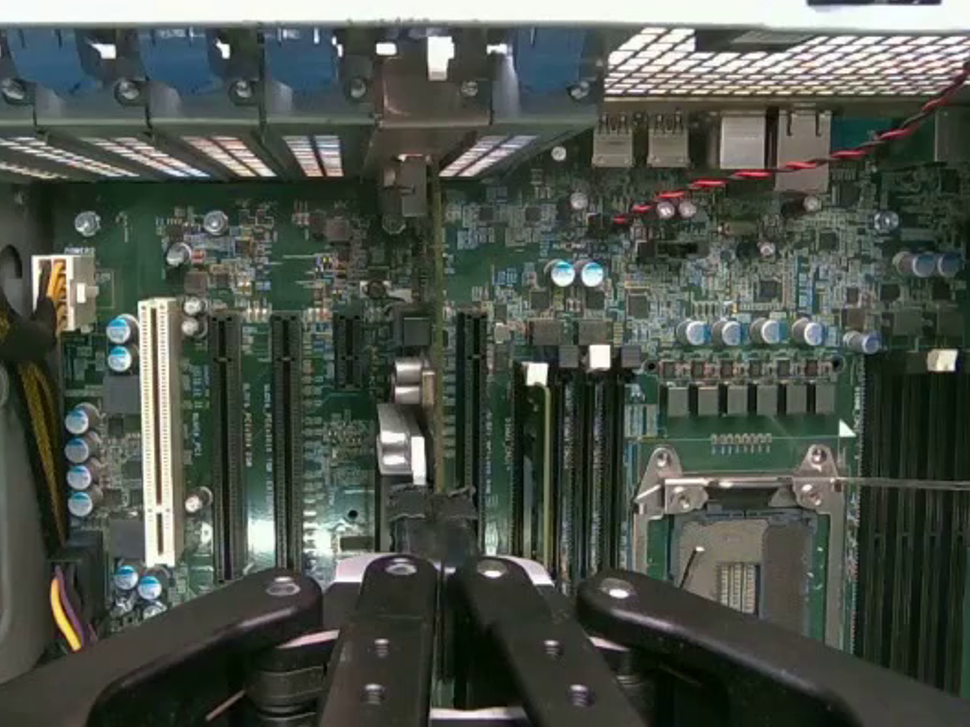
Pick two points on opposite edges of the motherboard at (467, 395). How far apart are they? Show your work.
Physical size ≈ 30.7 cm
Edges: (62, 368), (951, 428)
Size in pixels = √((951 − 62)² + (428 − 368)²) = 891 px
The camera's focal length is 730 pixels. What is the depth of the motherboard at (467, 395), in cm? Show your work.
Depth = focal length × physical size ÷ size in pixels = 730 × 30.7 ÷ 891 = 25.2 cm
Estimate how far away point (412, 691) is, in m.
0.08
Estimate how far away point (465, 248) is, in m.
0.24
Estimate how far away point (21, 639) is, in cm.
22.1
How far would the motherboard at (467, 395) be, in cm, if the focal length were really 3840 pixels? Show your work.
Depth = focal length × physical size ÷ size in pixels = 3840 × 30.7 ÷ 891 = 132.3 cm
